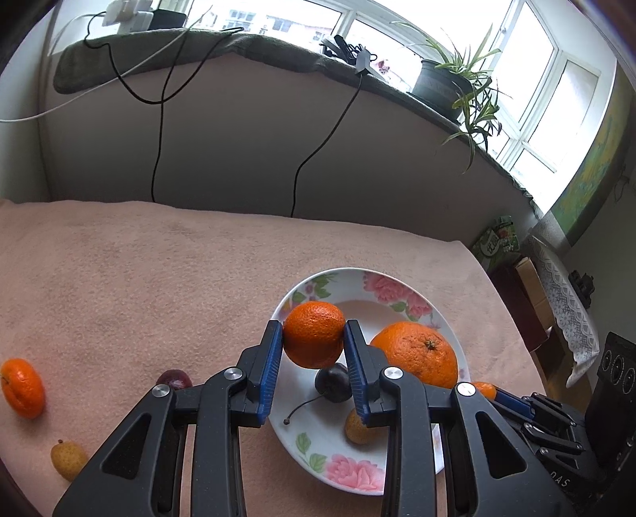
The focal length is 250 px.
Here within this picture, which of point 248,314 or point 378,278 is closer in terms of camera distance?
point 248,314

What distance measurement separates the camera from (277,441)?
124mm

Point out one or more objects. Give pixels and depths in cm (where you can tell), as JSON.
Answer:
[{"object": "medium orange mandarin", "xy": [314, 334], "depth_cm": 11.6}, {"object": "long stem", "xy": [333, 382], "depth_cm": 14.1}, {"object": "yellow-brown longan", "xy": [68, 459]}, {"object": "green potted plant", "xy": [457, 86]}]

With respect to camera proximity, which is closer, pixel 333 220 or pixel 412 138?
pixel 412 138

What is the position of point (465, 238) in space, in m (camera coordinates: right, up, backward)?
(0.497, 0.087, -0.685)

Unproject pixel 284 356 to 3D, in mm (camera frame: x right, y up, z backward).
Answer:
(-18, -58, -145)

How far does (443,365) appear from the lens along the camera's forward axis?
13.0 cm

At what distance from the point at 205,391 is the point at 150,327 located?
10.7 cm

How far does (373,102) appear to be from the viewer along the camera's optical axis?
318 mm

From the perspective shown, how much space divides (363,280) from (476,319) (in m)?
0.209

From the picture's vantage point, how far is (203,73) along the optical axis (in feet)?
0.732

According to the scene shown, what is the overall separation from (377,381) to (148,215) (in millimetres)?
244

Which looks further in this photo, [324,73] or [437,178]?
[437,178]

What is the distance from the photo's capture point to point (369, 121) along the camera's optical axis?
1.118 feet

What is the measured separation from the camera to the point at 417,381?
0.073 m

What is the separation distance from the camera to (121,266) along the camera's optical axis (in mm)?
158

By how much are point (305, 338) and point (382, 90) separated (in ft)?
1.253

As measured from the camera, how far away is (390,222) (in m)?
0.529
